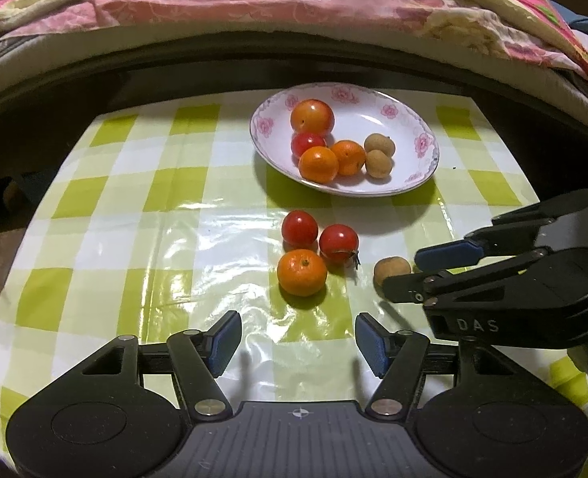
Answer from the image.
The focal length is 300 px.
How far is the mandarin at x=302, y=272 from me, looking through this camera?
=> roughly 19.3 cm
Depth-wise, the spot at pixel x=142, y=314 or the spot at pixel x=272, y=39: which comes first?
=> the spot at pixel x=142, y=314
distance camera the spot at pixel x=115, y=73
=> roughly 30.2 cm
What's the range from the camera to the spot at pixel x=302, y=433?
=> roughly 5.3 cm
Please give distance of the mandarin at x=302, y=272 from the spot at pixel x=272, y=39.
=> roughly 29.0 cm
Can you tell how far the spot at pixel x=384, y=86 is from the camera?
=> roughly 34.5 cm
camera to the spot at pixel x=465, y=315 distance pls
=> roughly 10.9 cm
